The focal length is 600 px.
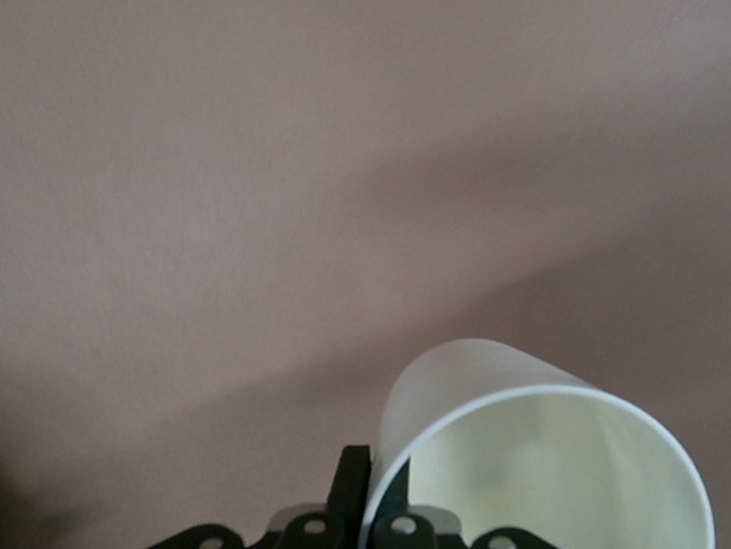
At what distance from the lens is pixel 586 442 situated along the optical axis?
18.7 centimetres

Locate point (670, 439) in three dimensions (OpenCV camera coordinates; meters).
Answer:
(0.069, 0.037, 0.129)

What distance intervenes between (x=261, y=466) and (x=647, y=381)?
0.646 ft

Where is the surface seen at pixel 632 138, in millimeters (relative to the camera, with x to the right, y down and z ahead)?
(127, -65, 273)

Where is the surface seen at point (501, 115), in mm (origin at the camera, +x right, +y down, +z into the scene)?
(64, -74, 273)

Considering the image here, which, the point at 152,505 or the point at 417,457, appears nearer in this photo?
the point at 417,457

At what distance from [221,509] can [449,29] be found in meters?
0.255

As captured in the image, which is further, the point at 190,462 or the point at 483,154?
the point at 190,462

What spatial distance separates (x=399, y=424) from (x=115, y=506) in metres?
0.209

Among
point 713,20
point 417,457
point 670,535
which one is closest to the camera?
point 670,535

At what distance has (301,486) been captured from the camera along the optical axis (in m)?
0.297

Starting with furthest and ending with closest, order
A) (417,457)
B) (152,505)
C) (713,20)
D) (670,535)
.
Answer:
(152,505) → (713,20) → (417,457) → (670,535)

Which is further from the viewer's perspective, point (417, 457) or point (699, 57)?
point (699, 57)

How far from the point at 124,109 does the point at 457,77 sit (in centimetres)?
15.1

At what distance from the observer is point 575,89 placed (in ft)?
0.887

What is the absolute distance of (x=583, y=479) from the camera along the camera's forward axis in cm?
18.4

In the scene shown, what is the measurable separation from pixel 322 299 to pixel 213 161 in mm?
81

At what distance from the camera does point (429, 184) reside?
0.277 m

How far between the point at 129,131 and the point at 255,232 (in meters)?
0.072

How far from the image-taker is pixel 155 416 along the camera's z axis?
29.3cm

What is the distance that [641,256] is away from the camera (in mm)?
280

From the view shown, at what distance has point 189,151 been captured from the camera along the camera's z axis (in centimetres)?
27.7

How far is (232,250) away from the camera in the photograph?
0.283 meters
